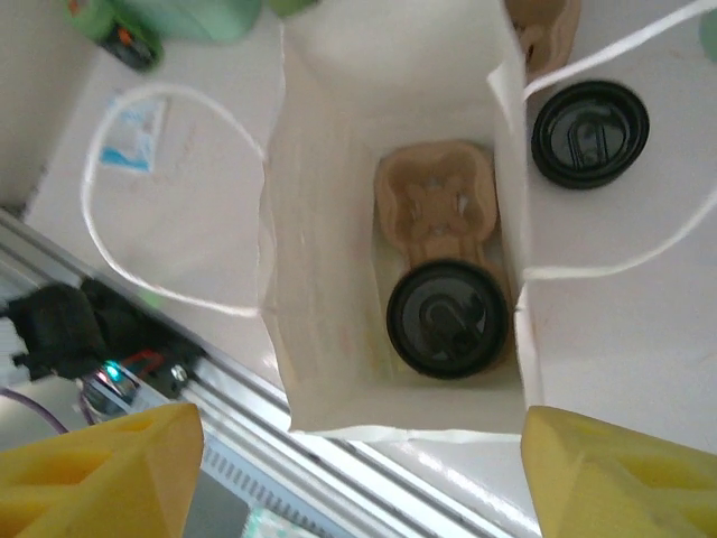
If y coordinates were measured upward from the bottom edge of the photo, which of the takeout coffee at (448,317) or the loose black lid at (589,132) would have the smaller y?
the takeout coffee
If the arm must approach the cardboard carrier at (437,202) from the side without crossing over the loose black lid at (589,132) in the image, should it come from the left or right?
left
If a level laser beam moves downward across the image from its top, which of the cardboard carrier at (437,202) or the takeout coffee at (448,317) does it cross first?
the cardboard carrier
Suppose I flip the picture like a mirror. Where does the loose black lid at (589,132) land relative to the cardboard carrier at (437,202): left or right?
left
